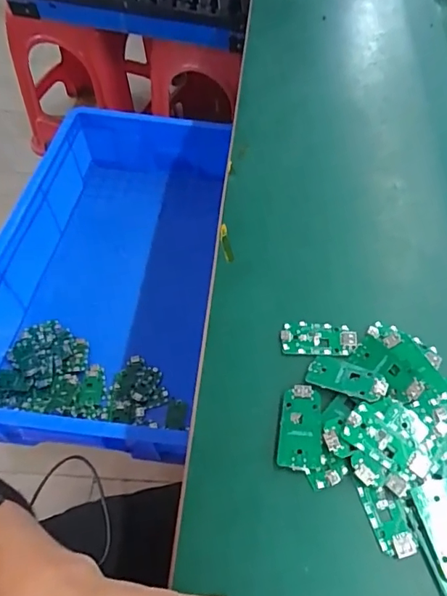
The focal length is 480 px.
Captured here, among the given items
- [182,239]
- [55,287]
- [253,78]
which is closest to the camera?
[253,78]

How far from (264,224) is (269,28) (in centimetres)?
39.9

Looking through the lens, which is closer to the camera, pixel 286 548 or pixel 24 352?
pixel 286 548

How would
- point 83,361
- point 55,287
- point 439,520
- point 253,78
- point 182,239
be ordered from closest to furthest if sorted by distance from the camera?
point 439,520
point 253,78
point 83,361
point 55,287
point 182,239

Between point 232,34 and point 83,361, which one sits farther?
point 232,34

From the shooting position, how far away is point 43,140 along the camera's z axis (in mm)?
1562

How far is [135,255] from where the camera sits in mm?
1035

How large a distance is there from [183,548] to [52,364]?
546 millimetres

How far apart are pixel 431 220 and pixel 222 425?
0.31 meters

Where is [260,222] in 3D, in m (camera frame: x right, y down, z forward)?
(0.038, -0.077, 0.483)

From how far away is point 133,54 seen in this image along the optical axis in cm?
152.8

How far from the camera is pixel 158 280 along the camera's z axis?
1035 millimetres

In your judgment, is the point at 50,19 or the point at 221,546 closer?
the point at 221,546

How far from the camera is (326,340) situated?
0.41 metres

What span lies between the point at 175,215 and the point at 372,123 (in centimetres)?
56.5

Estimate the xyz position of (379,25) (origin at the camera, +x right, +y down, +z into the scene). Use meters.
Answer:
(0.250, -0.437, 0.735)

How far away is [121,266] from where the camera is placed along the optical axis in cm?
101.8

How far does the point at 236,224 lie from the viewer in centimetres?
49.3

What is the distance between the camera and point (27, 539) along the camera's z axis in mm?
261

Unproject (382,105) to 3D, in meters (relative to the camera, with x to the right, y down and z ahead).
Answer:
(0.211, -0.255, 0.611)

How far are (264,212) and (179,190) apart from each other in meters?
0.63

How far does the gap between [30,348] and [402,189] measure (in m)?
0.64

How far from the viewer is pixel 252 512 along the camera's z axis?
0.35m
